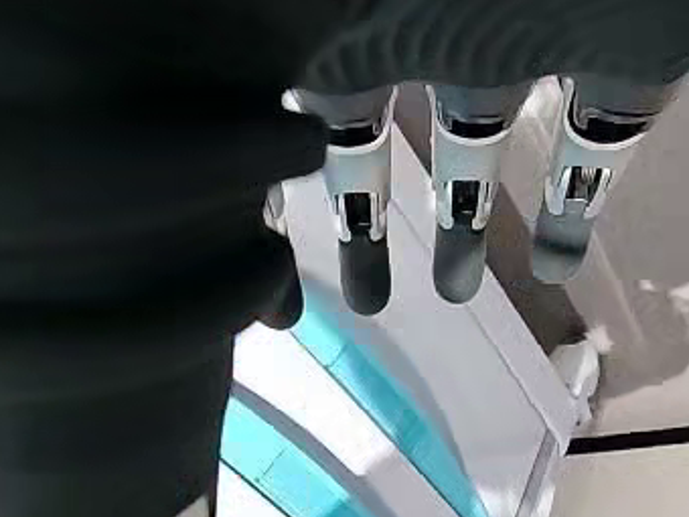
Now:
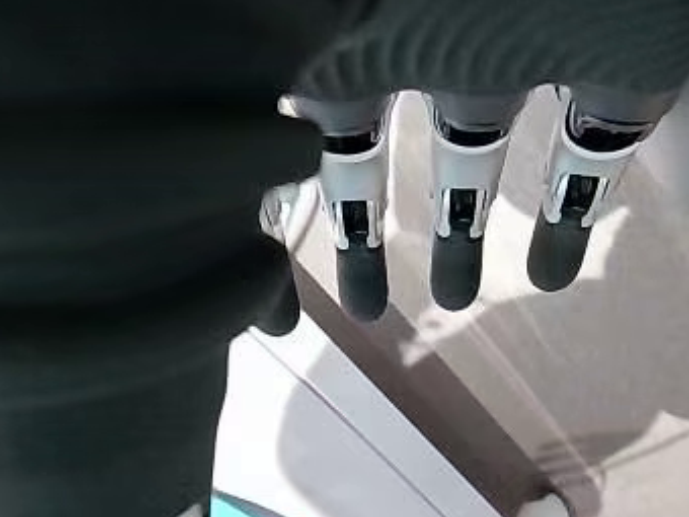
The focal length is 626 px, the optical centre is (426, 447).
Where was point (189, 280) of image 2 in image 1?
on the gripper
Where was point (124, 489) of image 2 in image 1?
on the gripper
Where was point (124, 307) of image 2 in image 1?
on the gripper
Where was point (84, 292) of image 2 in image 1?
on the gripper
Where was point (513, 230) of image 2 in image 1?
hidden
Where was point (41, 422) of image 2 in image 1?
on the gripper
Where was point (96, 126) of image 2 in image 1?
on the gripper
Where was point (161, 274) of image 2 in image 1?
on the gripper
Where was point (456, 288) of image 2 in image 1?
on the gripper
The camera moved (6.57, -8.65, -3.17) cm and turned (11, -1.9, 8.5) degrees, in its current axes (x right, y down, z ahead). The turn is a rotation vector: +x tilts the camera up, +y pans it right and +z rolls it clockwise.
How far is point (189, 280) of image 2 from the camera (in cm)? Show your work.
Match in image 1: it moves with the camera, so can't triangulate
Depth by eye: about 5.3 cm
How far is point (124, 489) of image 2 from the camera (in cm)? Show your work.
Match in image 1: it moves with the camera, so can't triangulate
Depth by eye: about 5.5 cm
